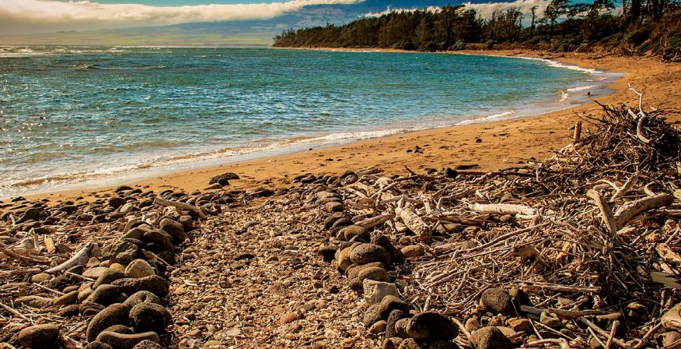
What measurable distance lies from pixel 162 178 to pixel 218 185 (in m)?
1.75

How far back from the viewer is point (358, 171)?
7.85 m

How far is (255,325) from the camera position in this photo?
11.8ft

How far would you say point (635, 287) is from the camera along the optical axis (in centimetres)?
355

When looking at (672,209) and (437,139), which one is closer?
(672,209)

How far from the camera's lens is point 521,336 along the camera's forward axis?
3.27 meters

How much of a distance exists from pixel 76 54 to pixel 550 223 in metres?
76.5

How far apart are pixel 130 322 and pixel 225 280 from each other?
107 cm

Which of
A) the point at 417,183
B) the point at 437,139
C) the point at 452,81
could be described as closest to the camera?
the point at 417,183

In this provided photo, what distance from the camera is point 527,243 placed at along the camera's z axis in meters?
3.96

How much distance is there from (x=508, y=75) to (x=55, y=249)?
110 feet

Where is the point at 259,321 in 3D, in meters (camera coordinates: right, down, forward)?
(-0.63, 1.12, 3.64)

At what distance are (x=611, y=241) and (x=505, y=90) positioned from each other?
23.2m

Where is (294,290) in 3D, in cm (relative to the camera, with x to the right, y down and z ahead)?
(-40, 99, 412)

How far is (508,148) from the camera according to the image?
9.82 m

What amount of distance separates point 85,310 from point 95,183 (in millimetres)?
5805

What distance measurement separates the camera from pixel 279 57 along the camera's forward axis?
73.3 metres

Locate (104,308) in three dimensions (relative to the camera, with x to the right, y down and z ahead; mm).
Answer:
(-1830, 1033, 3603)

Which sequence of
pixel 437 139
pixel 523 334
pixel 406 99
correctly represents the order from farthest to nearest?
pixel 406 99 > pixel 437 139 > pixel 523 334

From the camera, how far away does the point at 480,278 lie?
12.8ft

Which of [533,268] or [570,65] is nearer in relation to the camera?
[533,268]

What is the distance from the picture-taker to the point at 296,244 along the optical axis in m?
5.04

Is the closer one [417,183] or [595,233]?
[595,233]
